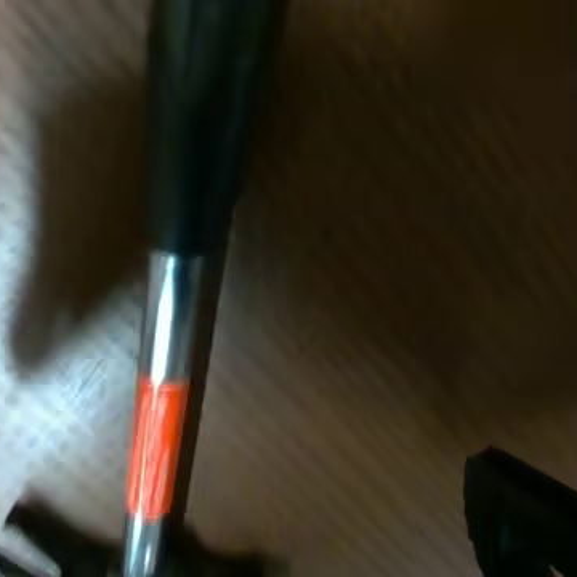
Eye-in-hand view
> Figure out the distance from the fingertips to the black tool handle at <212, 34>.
2.9 in
